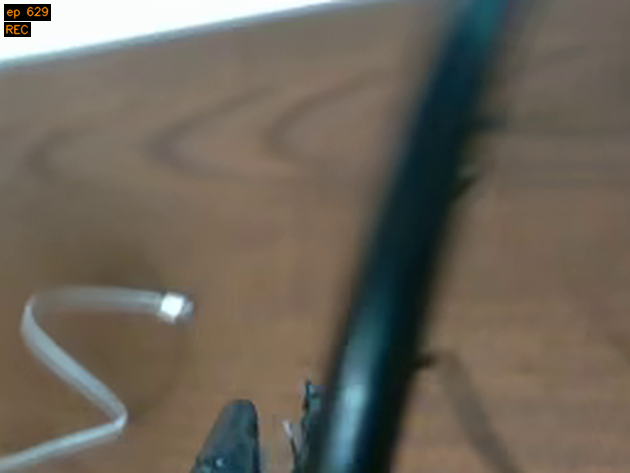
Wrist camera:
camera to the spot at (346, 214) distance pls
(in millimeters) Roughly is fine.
494mm.

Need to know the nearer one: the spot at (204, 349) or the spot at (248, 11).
The spot at (204, 349).

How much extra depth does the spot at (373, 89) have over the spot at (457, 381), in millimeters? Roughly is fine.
89mm.

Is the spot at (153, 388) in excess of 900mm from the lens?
No.

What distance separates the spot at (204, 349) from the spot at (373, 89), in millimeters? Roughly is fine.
199mm.

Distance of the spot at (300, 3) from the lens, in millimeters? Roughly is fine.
564mm.

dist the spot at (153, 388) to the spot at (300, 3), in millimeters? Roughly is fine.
285mm.

